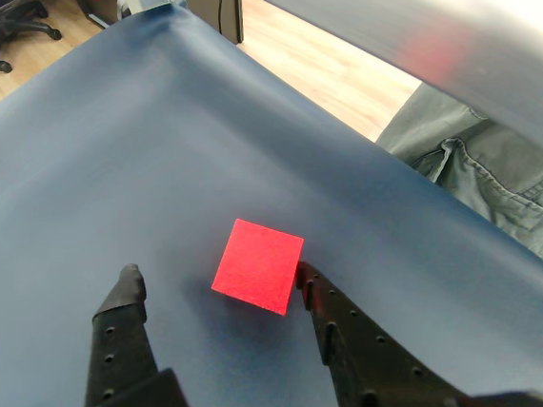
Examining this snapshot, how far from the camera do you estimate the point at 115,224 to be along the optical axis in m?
0.15

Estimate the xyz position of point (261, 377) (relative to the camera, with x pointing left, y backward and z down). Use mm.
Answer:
(6, -134, 97)

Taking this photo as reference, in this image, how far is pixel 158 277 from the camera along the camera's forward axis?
0.474 ft

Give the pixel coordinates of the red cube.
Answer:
(258, 265)

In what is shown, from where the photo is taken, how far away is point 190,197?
0.529 ft

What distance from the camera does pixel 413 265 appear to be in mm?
158

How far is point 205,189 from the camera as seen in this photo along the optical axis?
164mm

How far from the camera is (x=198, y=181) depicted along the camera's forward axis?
0.17 m

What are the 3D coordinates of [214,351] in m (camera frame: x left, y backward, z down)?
(0.033, -0.136, 0.085)

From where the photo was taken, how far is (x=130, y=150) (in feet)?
0.55

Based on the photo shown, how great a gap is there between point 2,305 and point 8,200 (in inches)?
2.78

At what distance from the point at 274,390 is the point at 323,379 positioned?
0.03 m

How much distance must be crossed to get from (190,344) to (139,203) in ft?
0.32

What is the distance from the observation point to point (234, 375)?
0.13 meters

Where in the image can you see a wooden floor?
(336,71)

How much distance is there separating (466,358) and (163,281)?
7.22 inches
